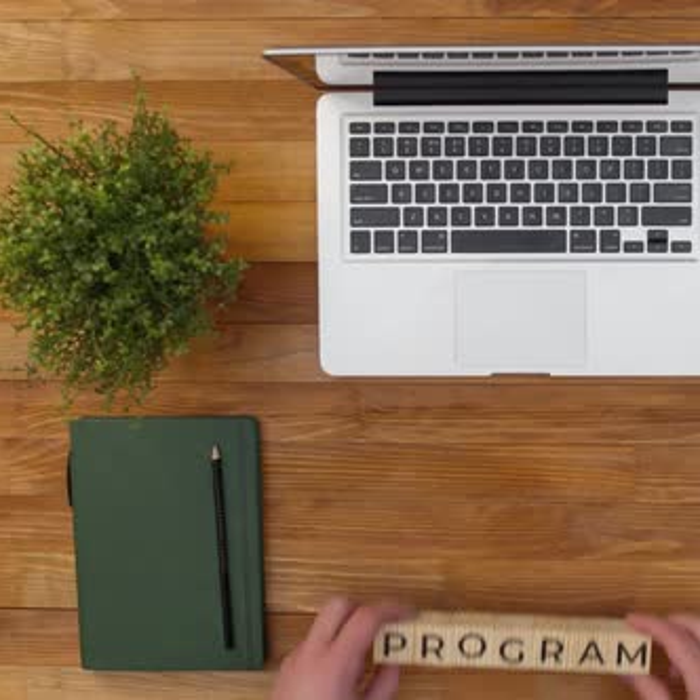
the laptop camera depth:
91.7 cm
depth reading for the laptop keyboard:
91.6 cm
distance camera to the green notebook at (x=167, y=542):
97.5 cm
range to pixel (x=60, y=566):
100.0 cm
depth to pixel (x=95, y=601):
98.3 cm
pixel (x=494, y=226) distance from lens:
91.7 cm
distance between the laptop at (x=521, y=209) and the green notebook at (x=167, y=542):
40.8 cm
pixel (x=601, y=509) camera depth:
98.9 cm
